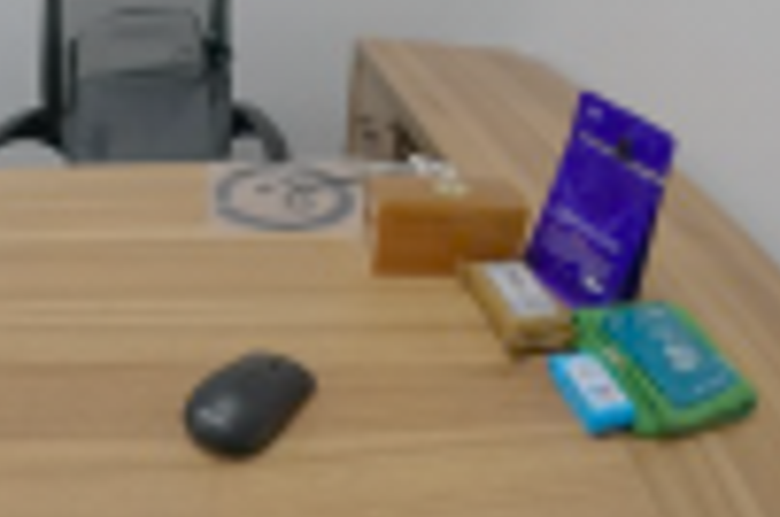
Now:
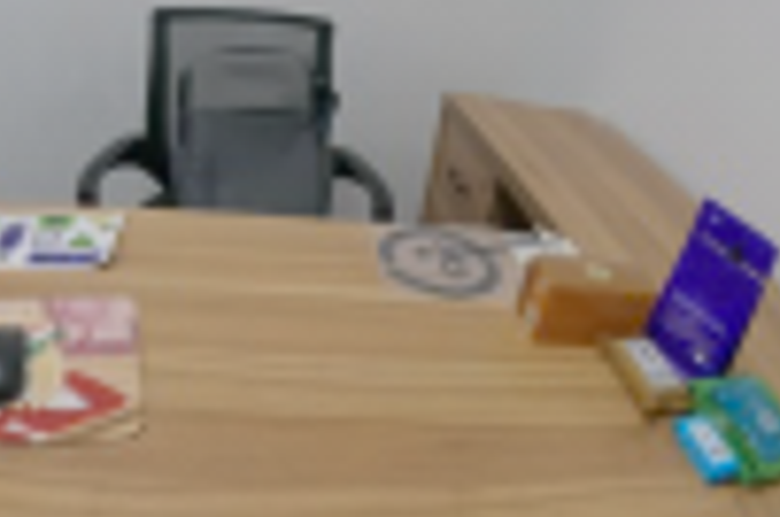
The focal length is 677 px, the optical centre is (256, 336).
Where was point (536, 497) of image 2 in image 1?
[334, 450]
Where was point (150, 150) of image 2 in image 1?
[46, 122]
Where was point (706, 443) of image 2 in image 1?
[589, 384]
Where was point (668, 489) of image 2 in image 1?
[531, 442]
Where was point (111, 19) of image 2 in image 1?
out of view
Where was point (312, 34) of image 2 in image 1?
out of view
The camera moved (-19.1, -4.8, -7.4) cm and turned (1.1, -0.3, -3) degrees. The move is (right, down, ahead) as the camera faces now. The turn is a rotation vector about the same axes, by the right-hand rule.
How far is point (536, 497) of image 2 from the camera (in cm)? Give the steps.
In image 1: (334, 450)
Lens distortion: too large to triangulate
Estimated depth ≈ 53.9 cm
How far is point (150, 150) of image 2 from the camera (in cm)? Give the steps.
In image 1: (46, 122)
Lens distortion: too large to triangulate
Estimated depth ≈ 149.0 cm
